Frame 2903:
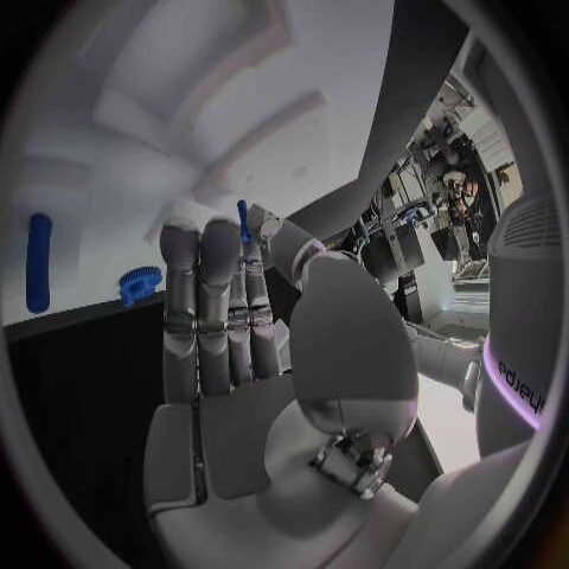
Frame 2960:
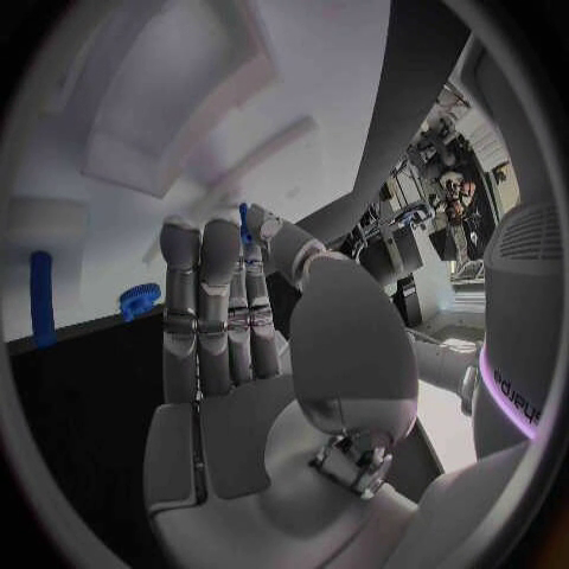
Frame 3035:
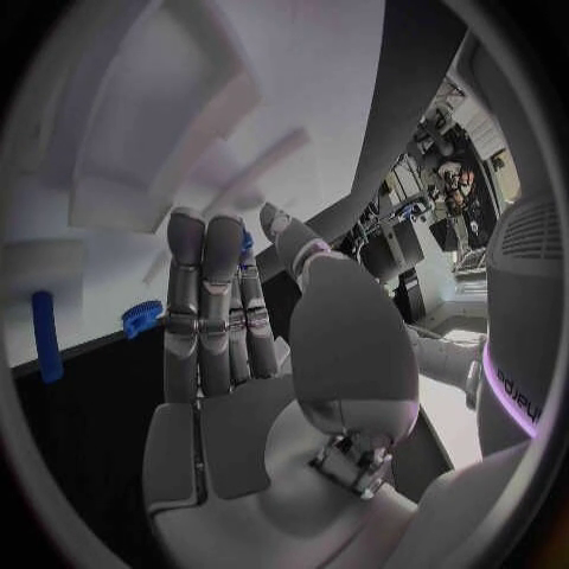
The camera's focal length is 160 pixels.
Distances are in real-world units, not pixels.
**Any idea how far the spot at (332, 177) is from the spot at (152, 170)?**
Roughly 155 millimetres.

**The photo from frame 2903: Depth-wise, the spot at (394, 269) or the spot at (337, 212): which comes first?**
The spot at (337, 212), by the look of it.

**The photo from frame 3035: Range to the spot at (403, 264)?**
Roughly 1019 millimetres.

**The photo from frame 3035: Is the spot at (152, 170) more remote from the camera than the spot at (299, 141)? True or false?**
false

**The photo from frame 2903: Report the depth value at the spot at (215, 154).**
Roughly 87 millimetres from the viewpoint.

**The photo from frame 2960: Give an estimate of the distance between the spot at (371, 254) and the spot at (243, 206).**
roughly 1308 millimetres

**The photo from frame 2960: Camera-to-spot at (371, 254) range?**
That's 1169 millimetres.

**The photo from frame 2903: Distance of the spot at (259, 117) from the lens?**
That's 76 millimetres.

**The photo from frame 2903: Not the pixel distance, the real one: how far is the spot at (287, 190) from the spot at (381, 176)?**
Roughly 202 millimetres in a straight line.

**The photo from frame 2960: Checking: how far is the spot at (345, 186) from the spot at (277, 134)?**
Somewhere around 150 millimetres.

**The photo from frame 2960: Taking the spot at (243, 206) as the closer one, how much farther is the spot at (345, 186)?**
That's about 73 millimetres.

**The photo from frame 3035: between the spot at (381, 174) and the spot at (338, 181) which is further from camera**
the spot at (381, 174)

